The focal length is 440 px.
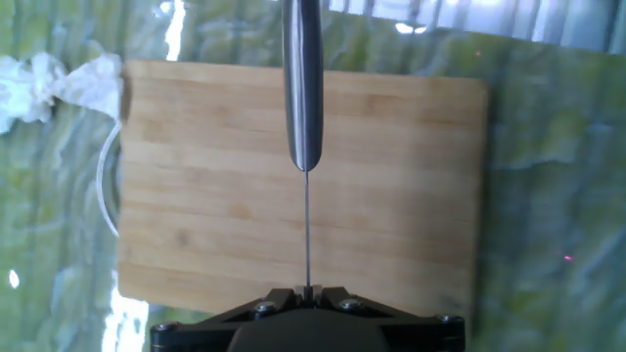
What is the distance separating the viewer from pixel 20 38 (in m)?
0.464

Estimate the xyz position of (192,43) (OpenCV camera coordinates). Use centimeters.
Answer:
(-11.9, -12.3, 42.5)

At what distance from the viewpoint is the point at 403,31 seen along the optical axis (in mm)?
384

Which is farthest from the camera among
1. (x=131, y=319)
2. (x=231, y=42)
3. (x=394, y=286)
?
(x=131, y=319)

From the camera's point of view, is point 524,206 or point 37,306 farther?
point 37,306

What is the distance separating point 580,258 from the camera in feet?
1.168

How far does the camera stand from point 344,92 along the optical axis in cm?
35.0

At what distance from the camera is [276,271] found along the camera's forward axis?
14.22 inches

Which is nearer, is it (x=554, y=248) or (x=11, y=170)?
(x=554, y=248)

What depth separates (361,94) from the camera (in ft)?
1.140

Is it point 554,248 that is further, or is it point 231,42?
point 231,42

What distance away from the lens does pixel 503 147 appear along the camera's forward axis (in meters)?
0.367

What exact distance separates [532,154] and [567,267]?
0.313 ft

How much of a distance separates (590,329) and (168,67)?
0.407 meters

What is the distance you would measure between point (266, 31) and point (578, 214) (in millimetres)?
309

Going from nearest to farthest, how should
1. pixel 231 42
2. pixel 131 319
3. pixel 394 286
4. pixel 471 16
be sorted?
pixel 394 286 < pixel 471 16 < pixel 231 42 < pixel 131 319

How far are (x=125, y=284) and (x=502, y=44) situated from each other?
380mm

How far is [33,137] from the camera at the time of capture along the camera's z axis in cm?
46.1

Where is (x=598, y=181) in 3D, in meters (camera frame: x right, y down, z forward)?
(0.224, 0.007, 0.353)

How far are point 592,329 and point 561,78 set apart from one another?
202 millimetres

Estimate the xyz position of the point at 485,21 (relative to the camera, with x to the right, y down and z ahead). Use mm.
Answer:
(141, -126, 370)

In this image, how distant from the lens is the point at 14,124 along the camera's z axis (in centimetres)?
46.1

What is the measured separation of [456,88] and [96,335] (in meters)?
0.421
